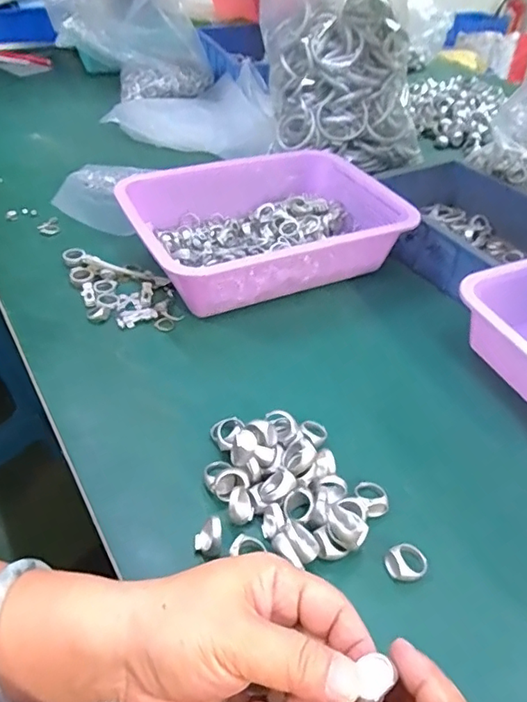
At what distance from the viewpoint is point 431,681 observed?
0.209 m

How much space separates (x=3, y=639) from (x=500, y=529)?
346 mm

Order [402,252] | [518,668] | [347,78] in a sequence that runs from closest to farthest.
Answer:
[518,668] → [402,252] → [347,78]

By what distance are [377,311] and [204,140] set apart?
487mm

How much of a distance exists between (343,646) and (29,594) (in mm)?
144

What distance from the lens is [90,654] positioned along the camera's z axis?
222mm

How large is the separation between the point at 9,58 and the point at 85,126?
485mm

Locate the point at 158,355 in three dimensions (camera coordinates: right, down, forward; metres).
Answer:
(-0.101, 0.004, 0.503)

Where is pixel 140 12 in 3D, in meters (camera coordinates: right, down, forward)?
(-0.226, -0.621, 0.956)

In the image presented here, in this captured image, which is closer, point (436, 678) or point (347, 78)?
point (436, 678)

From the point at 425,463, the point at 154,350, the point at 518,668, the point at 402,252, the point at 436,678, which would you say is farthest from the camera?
the point at 402,252

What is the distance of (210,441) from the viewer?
433 millimetres

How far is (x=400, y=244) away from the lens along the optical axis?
0.643 m

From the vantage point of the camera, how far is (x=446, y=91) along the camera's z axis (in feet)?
3.216

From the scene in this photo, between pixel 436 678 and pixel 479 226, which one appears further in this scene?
pixel 479 226

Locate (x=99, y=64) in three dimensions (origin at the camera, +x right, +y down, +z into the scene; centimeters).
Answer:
(-34.6, -60.1, 109.6)

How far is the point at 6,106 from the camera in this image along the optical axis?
955 mm

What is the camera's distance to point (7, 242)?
0.645 m

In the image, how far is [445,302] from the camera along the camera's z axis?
0.605 metres

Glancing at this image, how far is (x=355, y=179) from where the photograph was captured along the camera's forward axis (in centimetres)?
66.2

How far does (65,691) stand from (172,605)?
2.52 inches

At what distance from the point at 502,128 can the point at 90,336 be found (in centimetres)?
58.3

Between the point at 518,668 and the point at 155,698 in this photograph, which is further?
the point at 518,668
